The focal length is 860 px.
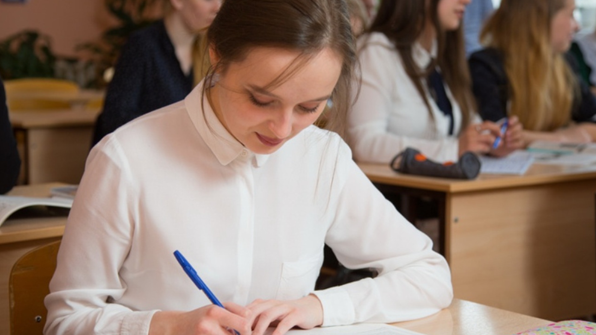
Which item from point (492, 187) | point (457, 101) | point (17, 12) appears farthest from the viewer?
point (17, 12)

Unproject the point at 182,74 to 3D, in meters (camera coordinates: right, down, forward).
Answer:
(-0.43, -0.34, 3.17)

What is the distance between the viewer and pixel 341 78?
1.29 metres

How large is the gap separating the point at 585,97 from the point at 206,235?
2.67 meters

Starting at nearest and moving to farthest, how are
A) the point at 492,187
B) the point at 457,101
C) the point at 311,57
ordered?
the point at 311,57 < the point at 492,187 < the point at 457,101

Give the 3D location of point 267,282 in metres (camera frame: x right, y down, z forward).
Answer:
(-0.05, 0.18, 1.36)

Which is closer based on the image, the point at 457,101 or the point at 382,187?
the point at 382,187

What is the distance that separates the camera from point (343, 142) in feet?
4.74

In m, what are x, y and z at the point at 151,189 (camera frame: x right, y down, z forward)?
(-0.22, 0.03, 1.27)

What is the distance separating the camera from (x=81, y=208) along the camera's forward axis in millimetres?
1239

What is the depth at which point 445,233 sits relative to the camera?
2.34 m

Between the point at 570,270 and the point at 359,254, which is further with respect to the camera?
the point at 570,270

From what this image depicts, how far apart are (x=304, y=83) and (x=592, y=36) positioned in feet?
18.0

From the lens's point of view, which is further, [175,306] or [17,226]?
[17,226]

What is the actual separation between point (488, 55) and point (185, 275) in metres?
2.32

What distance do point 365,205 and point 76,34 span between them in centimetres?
566

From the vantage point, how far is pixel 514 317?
1282mm

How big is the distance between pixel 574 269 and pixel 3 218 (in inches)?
71.0

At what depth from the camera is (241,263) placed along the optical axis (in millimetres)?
1323

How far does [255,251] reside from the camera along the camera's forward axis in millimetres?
1346

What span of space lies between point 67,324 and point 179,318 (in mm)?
200

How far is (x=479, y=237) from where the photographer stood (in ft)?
7.93

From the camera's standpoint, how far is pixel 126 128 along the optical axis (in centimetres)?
129
